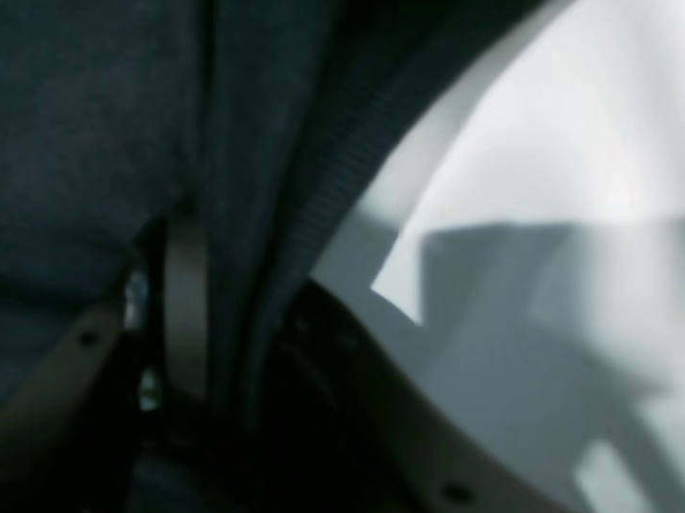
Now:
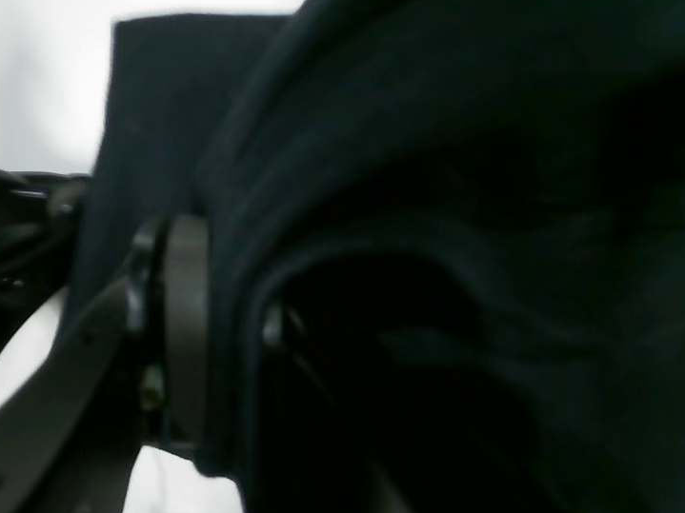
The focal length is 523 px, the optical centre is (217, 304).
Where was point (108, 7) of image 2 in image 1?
out of view
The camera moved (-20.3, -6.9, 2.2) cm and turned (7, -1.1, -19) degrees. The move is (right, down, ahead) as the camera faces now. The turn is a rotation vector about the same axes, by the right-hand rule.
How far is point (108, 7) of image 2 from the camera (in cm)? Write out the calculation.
In image 1: out of view, so can't triangulate
Depth ≈ 25.4 cm
